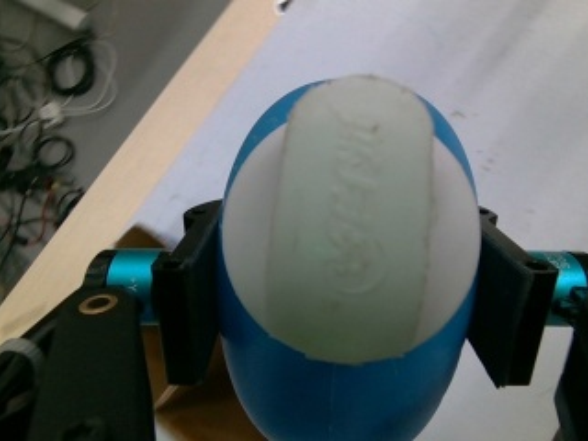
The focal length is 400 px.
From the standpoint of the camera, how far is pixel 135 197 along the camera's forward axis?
52.4 centimetres

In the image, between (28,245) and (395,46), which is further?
(28,245)

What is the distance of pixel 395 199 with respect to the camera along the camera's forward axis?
65 mm

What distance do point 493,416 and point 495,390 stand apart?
0.079ft

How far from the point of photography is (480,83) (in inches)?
18.29

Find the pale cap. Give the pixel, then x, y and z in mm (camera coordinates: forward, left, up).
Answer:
(351, 239), at (64, -9, -3)

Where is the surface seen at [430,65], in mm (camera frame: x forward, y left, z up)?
(480, -166, 188)

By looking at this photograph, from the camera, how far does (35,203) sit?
4.228 ft

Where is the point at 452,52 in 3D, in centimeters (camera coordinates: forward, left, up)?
(47.9, -19.3, 20.4)

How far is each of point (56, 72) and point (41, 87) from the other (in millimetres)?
72

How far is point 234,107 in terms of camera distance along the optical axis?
50.9 centimetres

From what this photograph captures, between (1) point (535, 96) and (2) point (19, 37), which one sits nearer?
(1) point (535, 96)

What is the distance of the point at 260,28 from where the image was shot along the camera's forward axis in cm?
55.5

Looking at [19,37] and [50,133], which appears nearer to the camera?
[50,133]

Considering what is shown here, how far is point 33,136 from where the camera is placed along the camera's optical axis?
53.01 inches

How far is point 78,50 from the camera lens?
140.6 cm

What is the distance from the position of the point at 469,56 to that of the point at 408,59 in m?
0.071
